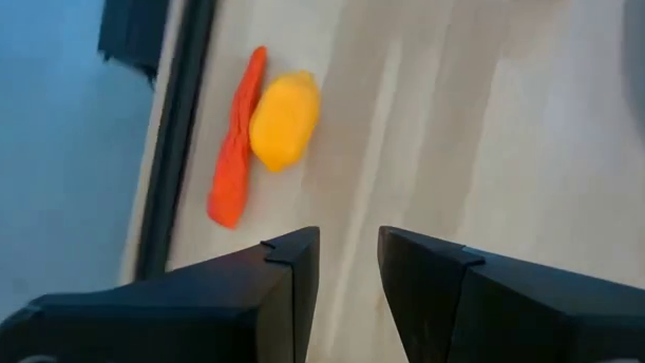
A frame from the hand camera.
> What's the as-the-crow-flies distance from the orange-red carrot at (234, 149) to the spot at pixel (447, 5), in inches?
8.5 inches
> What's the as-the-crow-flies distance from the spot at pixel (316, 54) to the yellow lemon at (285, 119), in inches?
3.0 inches
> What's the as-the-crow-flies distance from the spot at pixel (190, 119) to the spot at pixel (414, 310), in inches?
10.0 inches
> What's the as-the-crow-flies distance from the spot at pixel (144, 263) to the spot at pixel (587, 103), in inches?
15.7 inches
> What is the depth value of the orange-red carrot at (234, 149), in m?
0.263 meters
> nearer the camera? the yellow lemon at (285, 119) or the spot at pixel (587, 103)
the yellow lemon at (285, 119)
